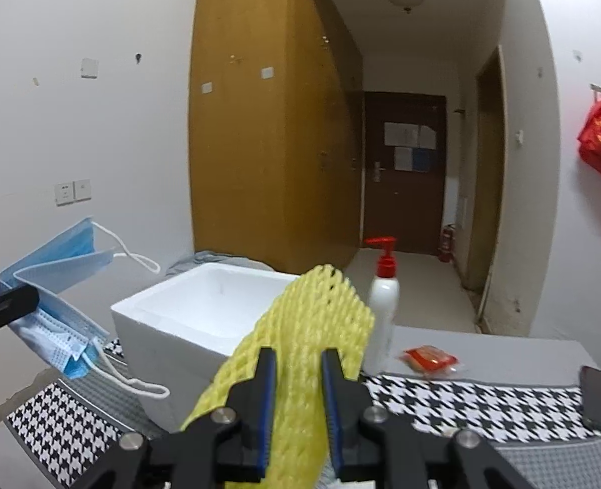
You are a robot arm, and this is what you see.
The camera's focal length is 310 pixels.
The camera is separated from point (141, 358) by 0.9 ft.
The camera is separated from point (183, 176) by 5.2 ft.
The camera is separated from point (268, 395) by 0.3 ft.
The camera is separated from point (131, 193) by 4.1 ft.
The camera is separated from point (453, 398) by 1.1 ft.
The camera is separated from point (338, 74) by 7.5 ft.
The z-distance from the camera to point (322, 232) is 7.2 ft.
